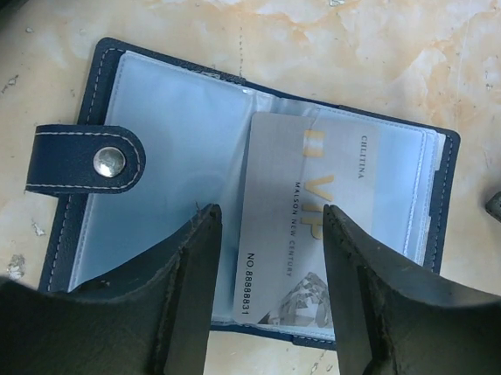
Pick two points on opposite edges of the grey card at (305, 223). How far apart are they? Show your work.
Physical size: about 8.4 cm
Endpoints: (297, 325), (315, 118)
Size in pixels = sqrt((315 - 297)^2 + (325 - 118)^2) = 208 px
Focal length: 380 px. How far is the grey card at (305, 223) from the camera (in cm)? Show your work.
Depth = focal length * physical size / size in pixels = 380 * 8.4 / 208 = 15.3 cm
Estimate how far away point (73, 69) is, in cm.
13.9
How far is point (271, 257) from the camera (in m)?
0.151
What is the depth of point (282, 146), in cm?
15.4
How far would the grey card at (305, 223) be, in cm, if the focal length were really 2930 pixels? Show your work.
Depth = focal length * physical size / size in pixels = 2930 * 8.4 / 208 = 118.3 cm
